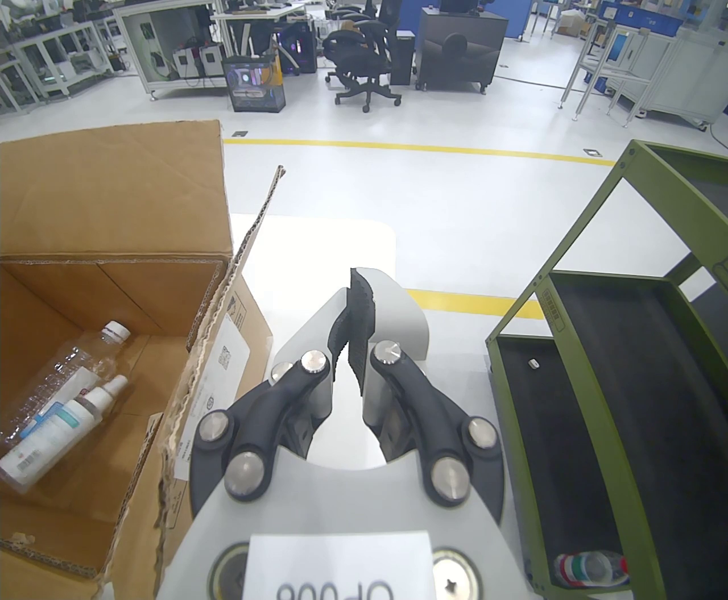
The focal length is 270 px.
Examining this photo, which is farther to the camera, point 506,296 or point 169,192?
point 506,296

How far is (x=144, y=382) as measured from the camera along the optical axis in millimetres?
354

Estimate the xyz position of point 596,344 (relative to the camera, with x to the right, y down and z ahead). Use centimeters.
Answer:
(53.5, 11.9, 56.0)

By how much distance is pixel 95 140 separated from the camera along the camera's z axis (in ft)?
0.786

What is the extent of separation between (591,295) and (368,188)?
1.385 meters

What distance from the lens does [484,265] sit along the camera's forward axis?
4.332 feet

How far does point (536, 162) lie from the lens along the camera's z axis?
191.9 cm

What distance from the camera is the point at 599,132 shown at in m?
2.258

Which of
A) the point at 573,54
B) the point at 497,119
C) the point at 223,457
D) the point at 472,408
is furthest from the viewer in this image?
the point at 573,54

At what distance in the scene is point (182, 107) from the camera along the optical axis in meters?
2.720

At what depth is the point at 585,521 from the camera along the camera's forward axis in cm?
59.3

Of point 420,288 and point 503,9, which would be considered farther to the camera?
point 503,9

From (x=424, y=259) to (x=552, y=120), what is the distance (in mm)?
2343

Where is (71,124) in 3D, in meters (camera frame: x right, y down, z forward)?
(-2.925, -1.745, 2.609)

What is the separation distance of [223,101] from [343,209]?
2310mm

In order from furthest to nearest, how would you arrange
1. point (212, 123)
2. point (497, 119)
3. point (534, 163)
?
point (497, 119) > point (534, 163) > point (212, 123)

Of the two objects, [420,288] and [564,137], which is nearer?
[420,288]

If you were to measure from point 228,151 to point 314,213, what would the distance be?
3.570ft

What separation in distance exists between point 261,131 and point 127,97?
2.223 meters

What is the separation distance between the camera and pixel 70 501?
0.881 ft

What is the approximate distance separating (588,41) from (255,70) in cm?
297.6

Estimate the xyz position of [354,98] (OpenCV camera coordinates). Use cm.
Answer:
(2.4, -198.1, 274.1)

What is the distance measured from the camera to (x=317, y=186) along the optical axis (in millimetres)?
1783
